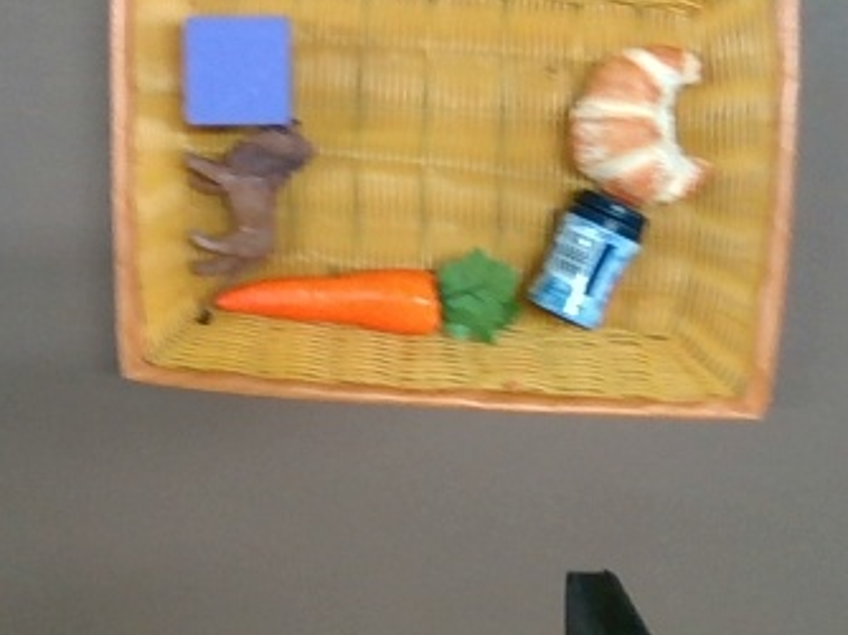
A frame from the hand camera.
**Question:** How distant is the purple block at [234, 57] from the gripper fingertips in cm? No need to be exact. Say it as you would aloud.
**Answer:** Forty-three centimetres.

